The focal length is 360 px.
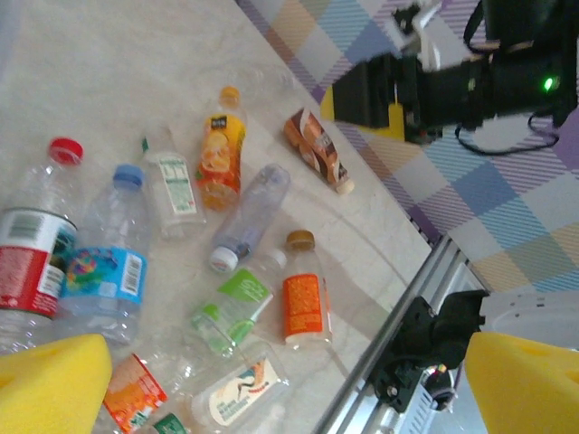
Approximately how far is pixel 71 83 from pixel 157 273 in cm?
28.2

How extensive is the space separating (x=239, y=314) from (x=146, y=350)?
0.098 metres

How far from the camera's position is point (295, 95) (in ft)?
2.346

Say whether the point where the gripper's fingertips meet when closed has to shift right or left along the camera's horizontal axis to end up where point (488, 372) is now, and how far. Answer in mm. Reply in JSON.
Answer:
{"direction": "right", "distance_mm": 48}

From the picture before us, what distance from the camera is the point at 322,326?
0.422 metres

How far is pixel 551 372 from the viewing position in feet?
0.222

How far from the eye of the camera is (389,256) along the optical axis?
64.4cm

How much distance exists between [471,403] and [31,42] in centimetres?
84.7

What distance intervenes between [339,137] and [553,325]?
1.583ft

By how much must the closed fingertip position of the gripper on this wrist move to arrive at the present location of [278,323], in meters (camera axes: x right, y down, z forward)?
(-0.009, 0.103, 0.373)

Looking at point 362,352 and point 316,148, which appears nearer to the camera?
point 362,352

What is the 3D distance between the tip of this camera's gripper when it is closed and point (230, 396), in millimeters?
284

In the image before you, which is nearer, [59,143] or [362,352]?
[59,143]

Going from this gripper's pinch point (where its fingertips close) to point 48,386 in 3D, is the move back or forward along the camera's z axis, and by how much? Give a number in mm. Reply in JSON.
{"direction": "back", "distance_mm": 22}

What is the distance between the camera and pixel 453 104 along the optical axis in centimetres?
32.0

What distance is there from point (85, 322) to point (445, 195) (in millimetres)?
688

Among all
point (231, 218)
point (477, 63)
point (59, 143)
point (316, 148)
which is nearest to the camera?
point (477, 63)

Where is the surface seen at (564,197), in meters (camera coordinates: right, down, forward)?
(0.495, -0.037, 0.620)

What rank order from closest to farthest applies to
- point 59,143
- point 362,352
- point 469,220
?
point 59,143, point 362,352, point 469,220

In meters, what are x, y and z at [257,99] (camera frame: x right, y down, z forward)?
(-0.049, -0.216, 0.647)

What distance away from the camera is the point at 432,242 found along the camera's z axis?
30.55 inches

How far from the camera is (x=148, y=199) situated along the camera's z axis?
407 millimetres

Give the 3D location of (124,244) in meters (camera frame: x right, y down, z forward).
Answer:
(-0.159, 0.026, 0.353)

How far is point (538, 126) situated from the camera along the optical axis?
591mm

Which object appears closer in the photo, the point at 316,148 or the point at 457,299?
the point at 457,299

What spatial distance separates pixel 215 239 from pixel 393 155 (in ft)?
1.631

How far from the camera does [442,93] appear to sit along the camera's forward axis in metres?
0.322
